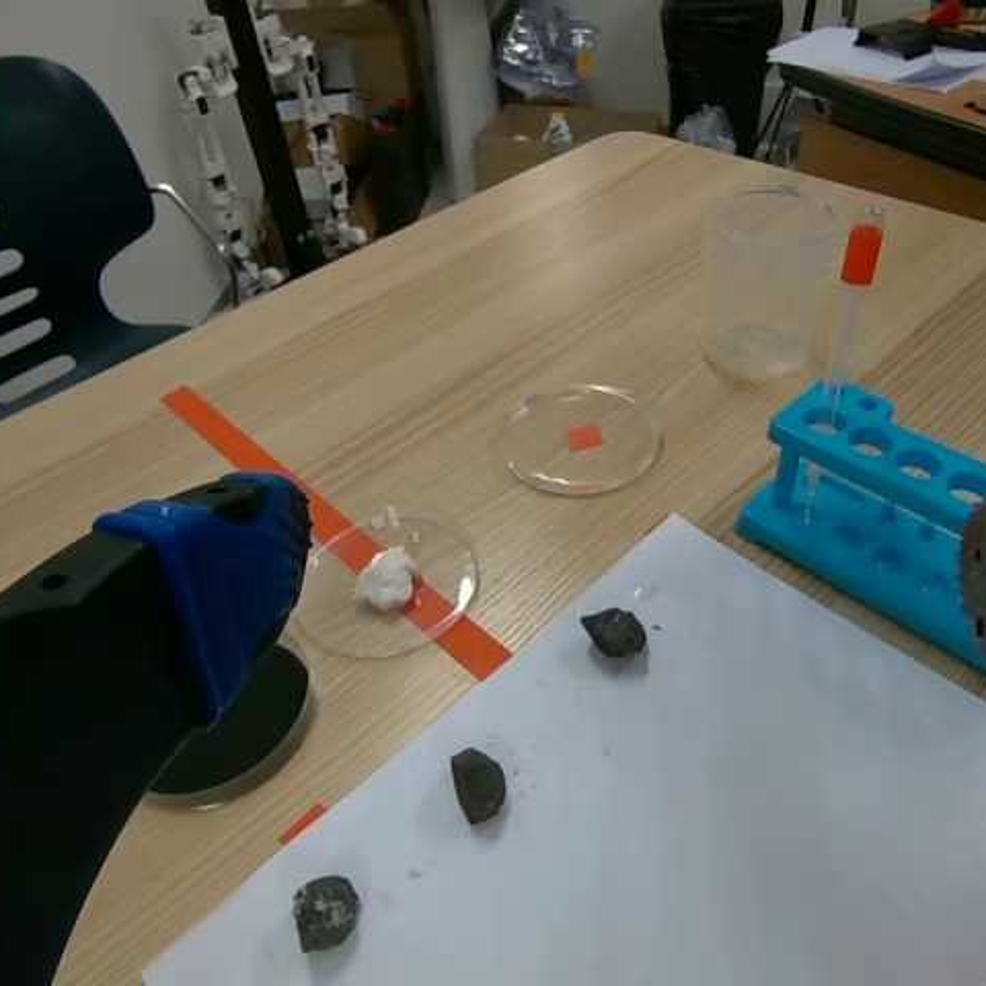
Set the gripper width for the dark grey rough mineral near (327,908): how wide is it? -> roughly 2.2 cm
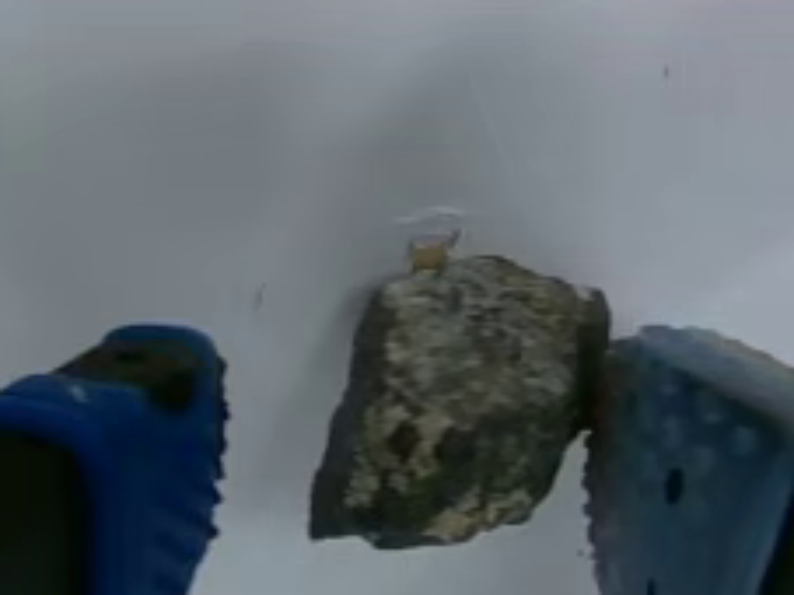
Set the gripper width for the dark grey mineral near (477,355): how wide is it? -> roughly 2.0 cm
